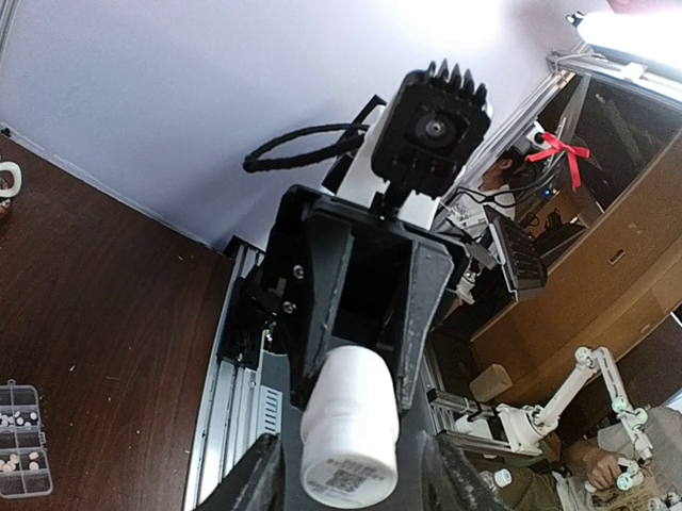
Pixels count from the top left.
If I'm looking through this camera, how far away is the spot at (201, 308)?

approx. 22.6 inches

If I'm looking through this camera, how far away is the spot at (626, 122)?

approx. 120.6 inches

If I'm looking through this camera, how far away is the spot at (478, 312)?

approx. 139.5 inches

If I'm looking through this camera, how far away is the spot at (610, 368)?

approx. 27.9 inches

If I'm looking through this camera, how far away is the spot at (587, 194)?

approx. 124.2 inches

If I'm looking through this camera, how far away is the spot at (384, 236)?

approx. 6.3 inches

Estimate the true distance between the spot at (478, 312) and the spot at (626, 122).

approx. 112.0 inches

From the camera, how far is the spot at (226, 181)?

approx. 26.5 inches

